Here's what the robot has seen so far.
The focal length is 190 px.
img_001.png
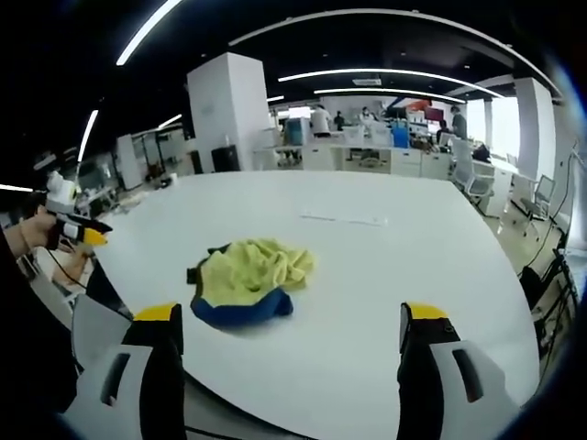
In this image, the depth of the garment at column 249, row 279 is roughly 0.404 m.
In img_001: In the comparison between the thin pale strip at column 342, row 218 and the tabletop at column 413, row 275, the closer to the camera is the tabletop.
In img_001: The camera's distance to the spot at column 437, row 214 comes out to 0.557 m.
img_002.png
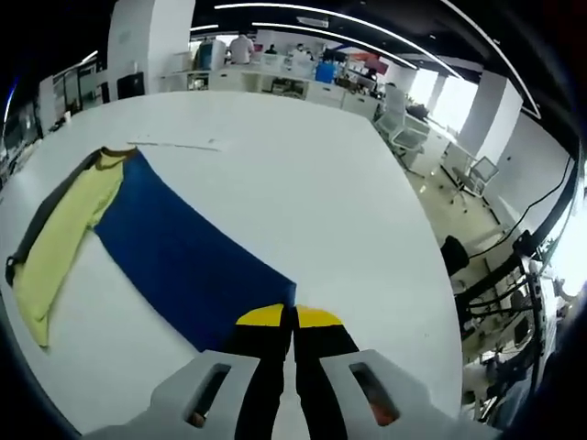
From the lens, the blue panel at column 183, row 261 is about 0.174 m away.
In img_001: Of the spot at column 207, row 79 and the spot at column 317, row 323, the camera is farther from the spot at column 207, row 79.
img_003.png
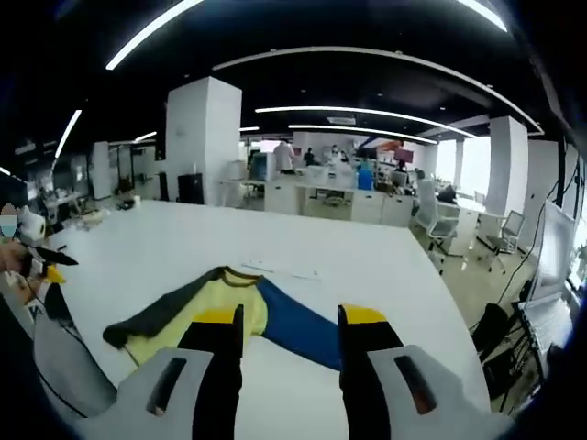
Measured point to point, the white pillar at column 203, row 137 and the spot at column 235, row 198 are 1.358 m apart.
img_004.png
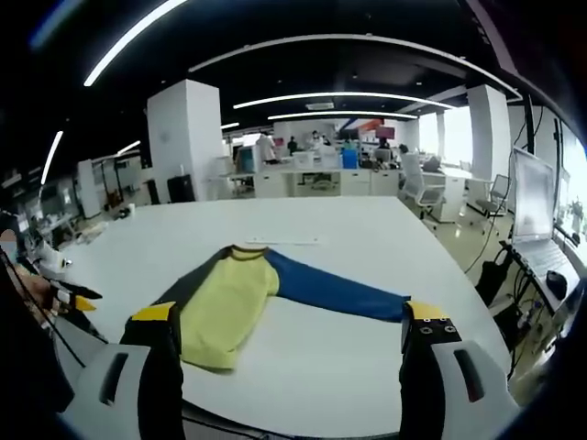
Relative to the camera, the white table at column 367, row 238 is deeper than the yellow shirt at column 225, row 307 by 0.266 m.
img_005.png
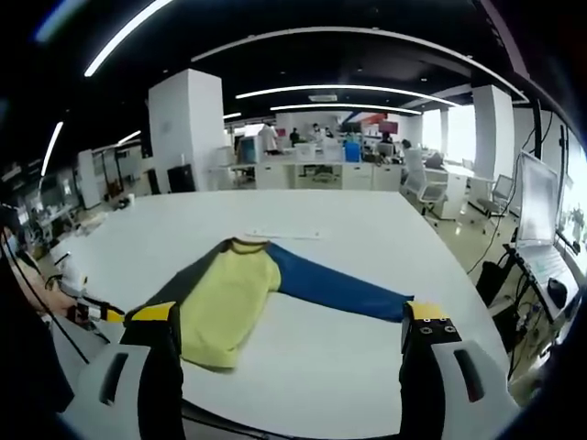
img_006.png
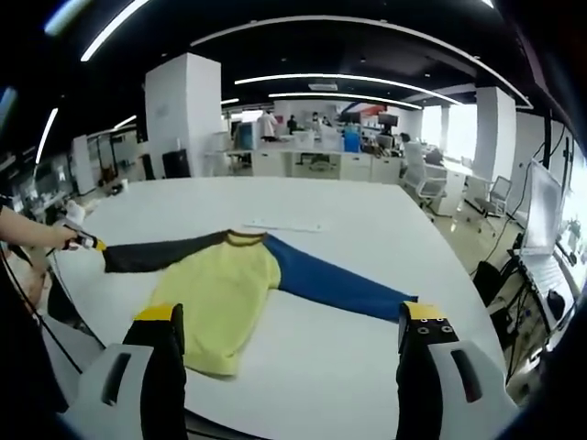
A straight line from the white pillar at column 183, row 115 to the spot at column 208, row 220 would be 2.558 m long.
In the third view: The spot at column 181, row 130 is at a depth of 2.636 m.
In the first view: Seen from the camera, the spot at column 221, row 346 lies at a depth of 0.275 m.
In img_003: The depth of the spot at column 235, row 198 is 3.608 m.
